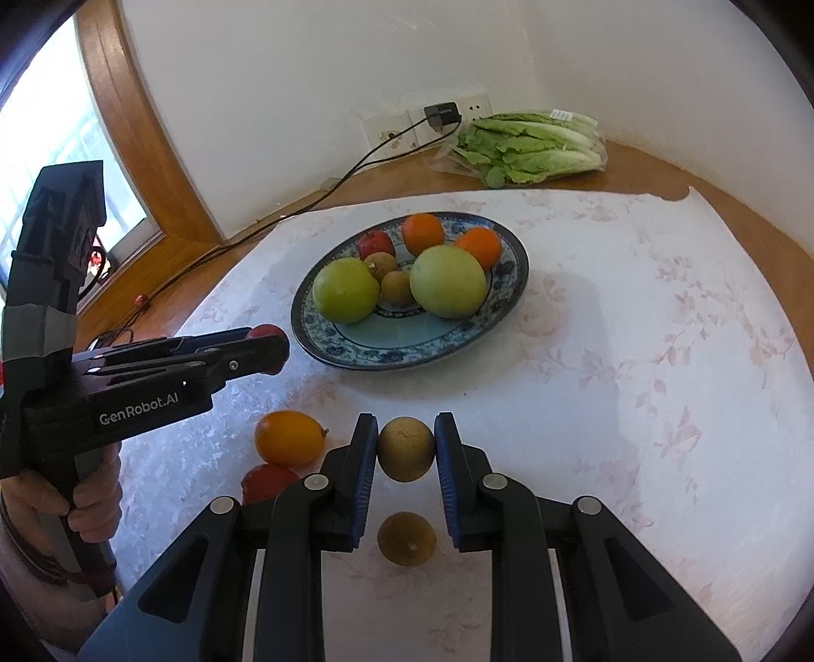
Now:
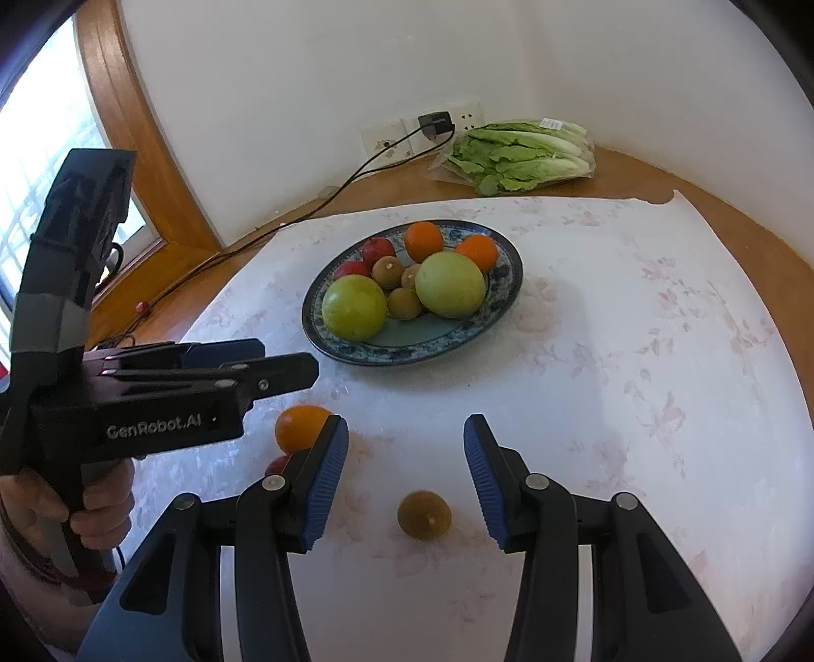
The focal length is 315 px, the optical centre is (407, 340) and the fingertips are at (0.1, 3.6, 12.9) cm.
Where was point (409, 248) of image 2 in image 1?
[406, 242]
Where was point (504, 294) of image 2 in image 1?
[507, 292]
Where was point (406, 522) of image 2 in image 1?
[386, 548]
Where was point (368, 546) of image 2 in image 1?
[347, 565]
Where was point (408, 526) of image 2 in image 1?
[387, 552]
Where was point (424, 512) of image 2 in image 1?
[405, 539]
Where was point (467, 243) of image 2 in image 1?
[468, 236]
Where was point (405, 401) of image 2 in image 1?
[394, 409]
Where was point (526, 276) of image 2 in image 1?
[532, 274]
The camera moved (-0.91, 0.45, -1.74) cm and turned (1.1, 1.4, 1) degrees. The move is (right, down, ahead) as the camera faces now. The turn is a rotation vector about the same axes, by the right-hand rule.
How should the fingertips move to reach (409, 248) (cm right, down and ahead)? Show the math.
In image 1: (406, 242)
Lens distortion: small
With the camera's turn undone = (406, 242) rotated by (-1.1, -1.4, -1) degrees = (397, 249)
Disparity in x = 397 - 409 = -12 px
Pixels from centre = 397 - 407 = -10 px
Depth = (focal length · move right - pixels from centre · move ahead) / disparity = (315 · (-0.91) - (-10) · (-1.74)) / (-12) = (-286.65 - 17.4) / (-12) = -304.05 / (-12) = 25.3 cm
Right of the camera ≈ 0.1 cm
Down from the camera ≈ -7.6 cm
Offset = (right, down, depth) - fingertips = (0.1, -7.6, 25.3) - (0.1, 3.6, 12.9) = (0.0, -11.2, 12.4) cm
Between the fingers? no
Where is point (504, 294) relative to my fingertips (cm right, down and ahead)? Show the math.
In image 1: (507, 292)
Lens distortion: small
With the camera's turn undone = (507, 292) rotated by (-1.1, -1.4, -1) degrees = (498, 297)
Disparity in x = 498 - 504 = -6 px, too small to triangulate
Depth by eye ≈ 20.8 cm
Right of the camera ≈ 6.7 cm
Down from the camera ≈ -3.2 cm
Offset = (right, down, depth) - fingertips = (6.7, -3.2, 20.8) - (0.1, 3.6, 12.9) = (6.6, -6.8, 7.9) cm
Between the fingers? no
